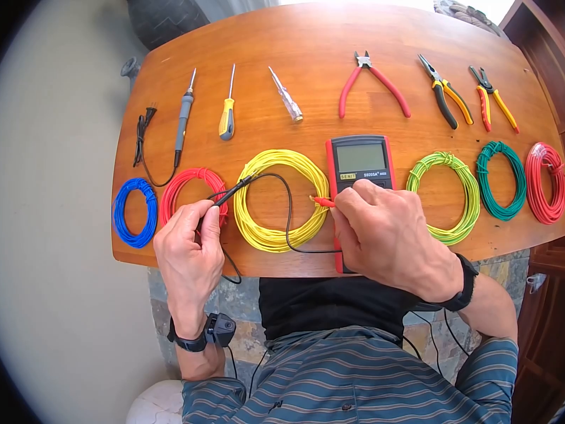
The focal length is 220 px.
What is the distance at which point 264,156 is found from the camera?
1.002 feet

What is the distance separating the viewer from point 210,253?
0.755 feet

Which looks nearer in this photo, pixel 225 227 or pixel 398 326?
pixel 225 227

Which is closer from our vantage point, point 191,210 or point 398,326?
point 191,210

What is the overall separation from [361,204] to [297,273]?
16.5cm

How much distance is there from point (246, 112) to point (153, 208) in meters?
0.237

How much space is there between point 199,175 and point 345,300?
0.386 metres

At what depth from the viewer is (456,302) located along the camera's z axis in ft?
0.528

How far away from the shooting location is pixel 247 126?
330mm

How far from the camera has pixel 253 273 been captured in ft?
1.034

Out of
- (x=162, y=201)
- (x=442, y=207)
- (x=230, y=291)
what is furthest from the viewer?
(x=230, y=291)

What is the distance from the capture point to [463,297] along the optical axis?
155mm

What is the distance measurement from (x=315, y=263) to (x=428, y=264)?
16.6cm

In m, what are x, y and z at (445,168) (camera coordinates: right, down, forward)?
(0.250, -0.068, 0.259)

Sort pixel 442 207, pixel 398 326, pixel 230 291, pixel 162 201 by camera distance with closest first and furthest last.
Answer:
pixel 442 207, pixel 162 201, pixel 398 326, pixel 230 291

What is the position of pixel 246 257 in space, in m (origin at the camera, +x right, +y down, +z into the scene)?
(-0.055, 0.068, 0.318)

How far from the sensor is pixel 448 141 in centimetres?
26.0

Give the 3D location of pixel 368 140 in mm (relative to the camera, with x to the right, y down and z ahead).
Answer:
(111, -94, 257)

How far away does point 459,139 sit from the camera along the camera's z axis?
25.4 cm

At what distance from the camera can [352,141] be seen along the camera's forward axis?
0.262 meters

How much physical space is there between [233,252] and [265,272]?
5.8cm

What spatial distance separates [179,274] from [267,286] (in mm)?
333
